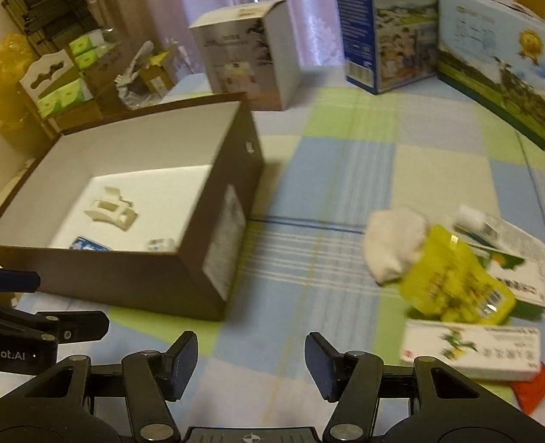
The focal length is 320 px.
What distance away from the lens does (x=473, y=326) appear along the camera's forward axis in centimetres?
21.2

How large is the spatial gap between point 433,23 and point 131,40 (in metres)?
1.232

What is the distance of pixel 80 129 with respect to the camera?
43.0cm

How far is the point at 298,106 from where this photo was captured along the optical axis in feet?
1.740

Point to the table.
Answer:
(317,170)

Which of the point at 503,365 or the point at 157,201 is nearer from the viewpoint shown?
the point at 503,365

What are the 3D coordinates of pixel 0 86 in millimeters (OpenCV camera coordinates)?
(-1156, -645, 947)

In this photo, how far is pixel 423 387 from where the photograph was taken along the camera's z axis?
0.221 ft

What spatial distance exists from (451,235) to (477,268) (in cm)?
3.9

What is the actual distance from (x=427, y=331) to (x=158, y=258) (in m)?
0.215

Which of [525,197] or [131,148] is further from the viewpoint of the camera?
[131,148]

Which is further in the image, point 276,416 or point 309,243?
point 309,243

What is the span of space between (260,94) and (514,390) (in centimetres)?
52.6

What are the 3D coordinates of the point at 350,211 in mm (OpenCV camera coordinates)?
(88, -12, 361)

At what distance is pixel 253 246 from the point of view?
13.87 inches

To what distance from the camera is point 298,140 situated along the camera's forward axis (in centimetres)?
46.6

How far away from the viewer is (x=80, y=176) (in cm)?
48.6

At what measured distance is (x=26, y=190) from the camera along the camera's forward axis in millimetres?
375
